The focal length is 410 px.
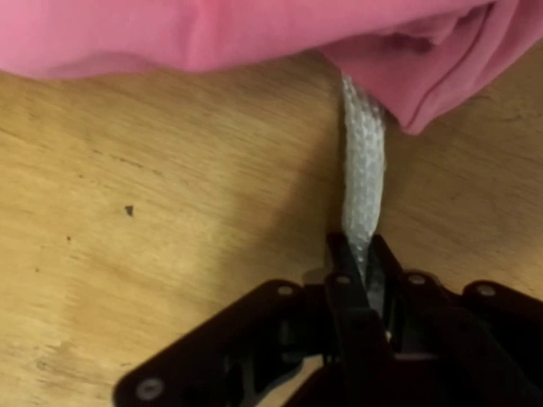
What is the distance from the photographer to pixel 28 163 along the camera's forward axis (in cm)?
16.0

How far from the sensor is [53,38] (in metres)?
0.101

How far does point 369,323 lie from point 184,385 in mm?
44

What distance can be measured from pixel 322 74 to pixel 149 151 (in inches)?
2.78

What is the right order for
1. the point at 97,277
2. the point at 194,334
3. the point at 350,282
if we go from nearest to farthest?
the point at 194,334 < the point at 350,282 < the point at 97,277

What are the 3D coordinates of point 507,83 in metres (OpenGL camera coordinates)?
(0.086, 0.044, -0.151)

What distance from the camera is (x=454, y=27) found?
128 mm

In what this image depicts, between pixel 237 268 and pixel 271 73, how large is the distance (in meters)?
0.079

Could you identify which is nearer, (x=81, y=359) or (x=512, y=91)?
(x=512, y=91)

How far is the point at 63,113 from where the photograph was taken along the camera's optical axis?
6.08 inches

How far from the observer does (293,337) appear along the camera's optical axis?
120 mm

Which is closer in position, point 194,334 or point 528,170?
point 194,334

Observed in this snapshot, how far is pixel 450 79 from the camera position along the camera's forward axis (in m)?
0.133

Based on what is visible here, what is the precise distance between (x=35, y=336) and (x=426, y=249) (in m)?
0.171

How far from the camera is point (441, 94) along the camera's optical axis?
0.444ft

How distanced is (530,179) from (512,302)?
0.230 ft

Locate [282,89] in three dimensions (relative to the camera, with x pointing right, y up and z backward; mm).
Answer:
(4, 42, -152)

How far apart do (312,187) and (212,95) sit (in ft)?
0.167

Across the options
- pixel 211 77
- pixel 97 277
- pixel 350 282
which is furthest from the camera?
pixel 97 277

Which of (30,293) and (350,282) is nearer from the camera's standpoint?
(350,282)

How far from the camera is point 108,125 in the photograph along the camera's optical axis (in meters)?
0.156

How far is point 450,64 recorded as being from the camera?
13.2cm

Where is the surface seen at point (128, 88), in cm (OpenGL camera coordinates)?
(-5.2, 4.2, -15.2)
